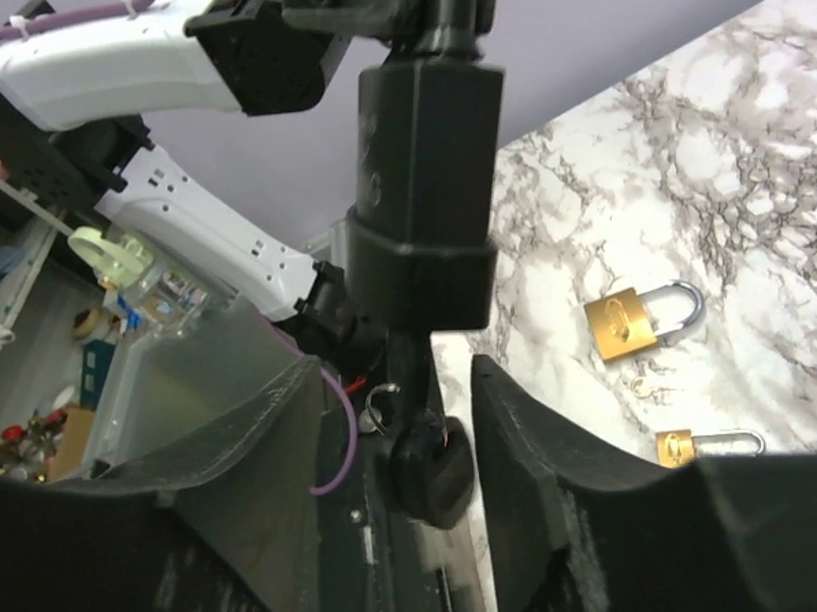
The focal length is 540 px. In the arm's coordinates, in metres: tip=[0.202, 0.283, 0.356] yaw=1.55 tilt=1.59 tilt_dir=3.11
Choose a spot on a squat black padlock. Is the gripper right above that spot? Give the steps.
Squat black padlock: pixel (435, 478)
Going straight down, the gripper lands at: (634, 604)
Gap right in the image ~ 0.005 m (measured parallel to the ground, though from here the point appears left of the landing spot)
Gap up in the image ~ -0.027 m (measured parallel to the ground, though from here the point appears above the landing spot)
Image right, in the arm's axes = (cos(yaw), sin(yaw)) = (cos(1.55), sin(1.55)) = (0.021, 1.000)
Image up, in the arm's axes = (-sin(yaw), cos(yaw)) = (-1.000, 0.021)
Move = gap right * image right + gap up * image up = 0.005 * (0.021, 1.000) + (-0.027) * (-1.000, 0.021) = (0.027, 0.004) m
Target = tip + move = (0.202, 0.283) + (0.027, 0.004) = (0.229, 0.287) m
Distance to move = sqrt(0.027**2 + 0.004**2) = 0.027 m
Lined up (within 0.02 m)? 0.027 >= 0.02, so no
